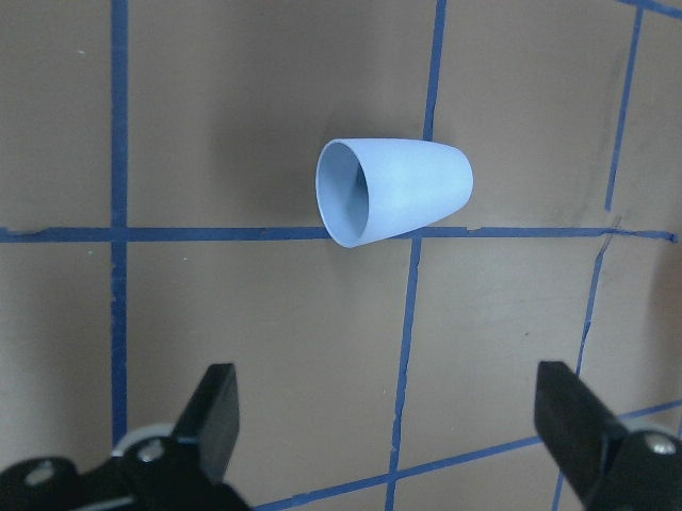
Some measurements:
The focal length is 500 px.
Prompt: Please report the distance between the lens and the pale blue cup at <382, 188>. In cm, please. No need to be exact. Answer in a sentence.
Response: In camera coordinates, the pale blue cup at <382, 188> has a depth of 35 centimeters.

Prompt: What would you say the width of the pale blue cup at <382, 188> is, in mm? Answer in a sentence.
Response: The pale blue cup at <382, 188> is approximately 70 millimeters in width.

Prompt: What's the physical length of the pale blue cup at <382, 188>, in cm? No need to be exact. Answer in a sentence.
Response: The physical length of the pale blue cup at <382, 188> comes to roughly 12 centimeters.

